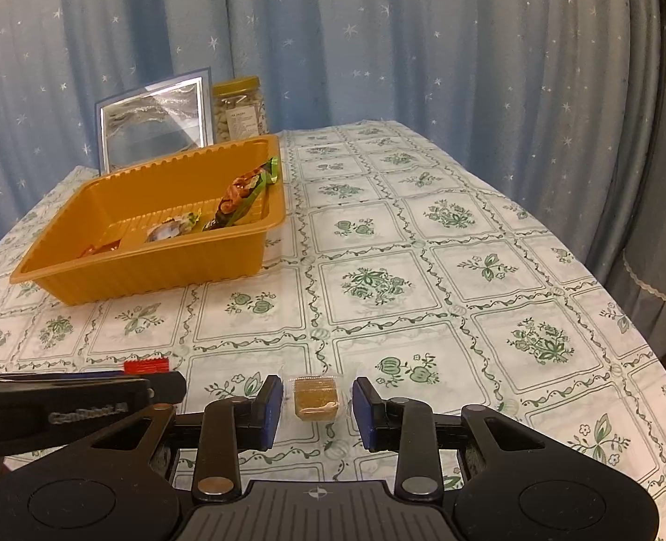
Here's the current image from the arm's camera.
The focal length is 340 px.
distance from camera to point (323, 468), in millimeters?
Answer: 158 millimeters.
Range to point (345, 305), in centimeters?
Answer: 25.7 centimeters.
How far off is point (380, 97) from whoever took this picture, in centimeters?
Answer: 69.7 centimeters.
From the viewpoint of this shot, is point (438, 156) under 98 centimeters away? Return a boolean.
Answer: True
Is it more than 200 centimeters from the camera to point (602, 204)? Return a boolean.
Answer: False
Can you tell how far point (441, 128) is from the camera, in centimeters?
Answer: 82.5 centimeters.
